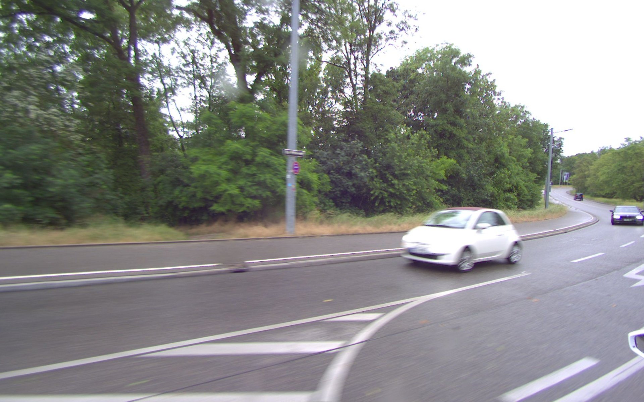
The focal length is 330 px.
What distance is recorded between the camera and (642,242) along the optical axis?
43.1 ft

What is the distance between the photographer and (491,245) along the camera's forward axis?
329 inches

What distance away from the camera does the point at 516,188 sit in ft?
105

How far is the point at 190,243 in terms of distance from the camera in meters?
9.05

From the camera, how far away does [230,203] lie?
13.2m

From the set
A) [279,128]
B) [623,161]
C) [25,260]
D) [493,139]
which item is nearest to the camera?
[25,260]

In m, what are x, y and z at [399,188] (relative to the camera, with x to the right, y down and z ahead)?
(4.55, -0.87, 19.86)

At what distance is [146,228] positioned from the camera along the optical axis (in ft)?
37.7

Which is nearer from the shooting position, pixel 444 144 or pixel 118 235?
pixel 118 235

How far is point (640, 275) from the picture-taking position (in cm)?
728

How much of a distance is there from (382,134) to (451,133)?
790 centimetres

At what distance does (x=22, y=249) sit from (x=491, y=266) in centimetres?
1110

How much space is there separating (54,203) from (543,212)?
33.4m

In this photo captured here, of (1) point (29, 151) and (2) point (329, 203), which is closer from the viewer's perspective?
(1) point (29, 151)

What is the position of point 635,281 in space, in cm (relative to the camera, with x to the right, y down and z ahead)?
(640, 154, 680)

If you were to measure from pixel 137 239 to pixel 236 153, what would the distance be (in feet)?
21.6

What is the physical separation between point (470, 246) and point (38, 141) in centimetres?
1305

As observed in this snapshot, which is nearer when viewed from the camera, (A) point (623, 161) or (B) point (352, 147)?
(B) point (352, 147)

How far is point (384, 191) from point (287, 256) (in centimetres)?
1287

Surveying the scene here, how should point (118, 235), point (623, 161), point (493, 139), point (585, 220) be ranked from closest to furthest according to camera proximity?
point (118, 235), point (585, 220), point (493, 139), point (623, 161)

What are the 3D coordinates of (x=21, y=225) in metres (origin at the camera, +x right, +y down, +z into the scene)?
(-8.22, 0.59, 8.98)

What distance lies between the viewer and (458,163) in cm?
2894

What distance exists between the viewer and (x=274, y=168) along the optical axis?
14346 millimetres
